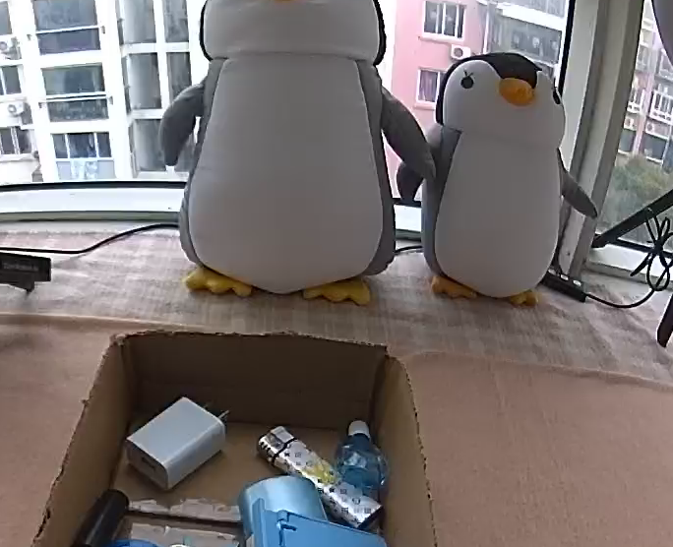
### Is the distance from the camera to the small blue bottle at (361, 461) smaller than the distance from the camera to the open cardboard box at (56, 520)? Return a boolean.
false

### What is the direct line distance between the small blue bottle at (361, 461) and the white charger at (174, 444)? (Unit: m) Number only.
0.103

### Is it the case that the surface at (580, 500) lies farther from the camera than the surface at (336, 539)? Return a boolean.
true

